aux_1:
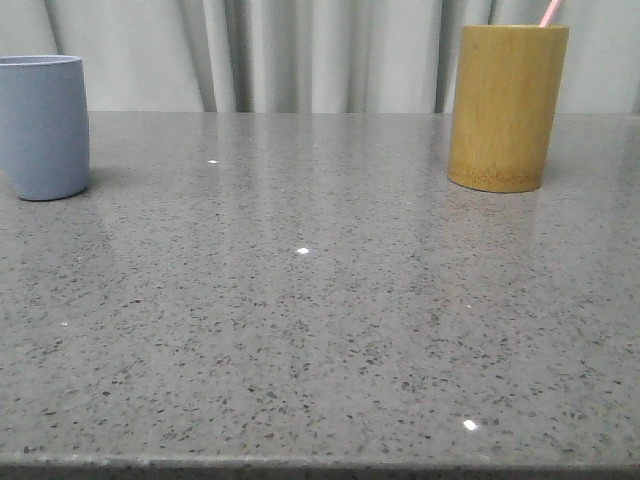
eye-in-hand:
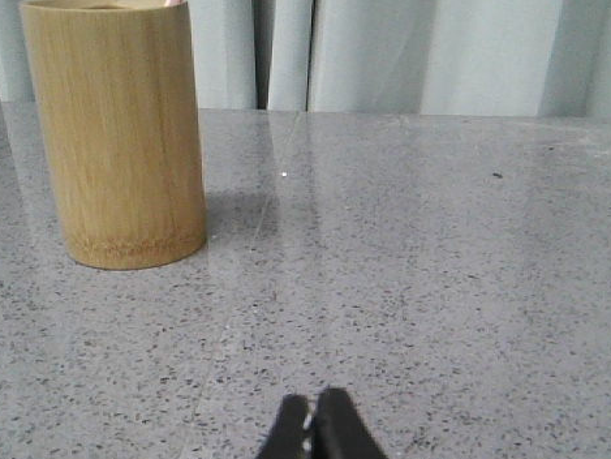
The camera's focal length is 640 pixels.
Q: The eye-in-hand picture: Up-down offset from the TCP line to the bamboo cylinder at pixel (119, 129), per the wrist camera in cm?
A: 2.4 up
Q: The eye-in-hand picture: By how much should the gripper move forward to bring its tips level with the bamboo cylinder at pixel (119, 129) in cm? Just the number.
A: 20.9
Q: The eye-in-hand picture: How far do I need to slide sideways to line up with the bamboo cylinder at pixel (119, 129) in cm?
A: 9.5 left
